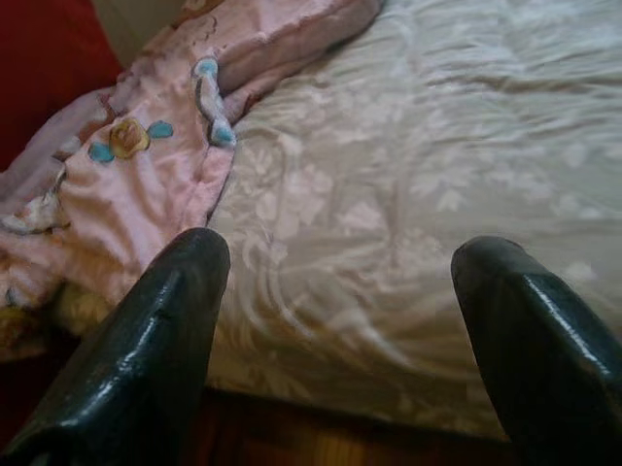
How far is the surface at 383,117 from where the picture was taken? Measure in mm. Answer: 550
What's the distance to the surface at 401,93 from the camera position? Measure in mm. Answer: 569
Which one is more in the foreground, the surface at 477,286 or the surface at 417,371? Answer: surface at 477,286
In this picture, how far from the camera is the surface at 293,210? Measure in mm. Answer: 498
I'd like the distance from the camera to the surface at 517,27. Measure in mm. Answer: 568
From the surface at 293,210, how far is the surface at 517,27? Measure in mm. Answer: 434
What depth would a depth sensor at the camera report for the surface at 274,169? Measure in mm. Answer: 562
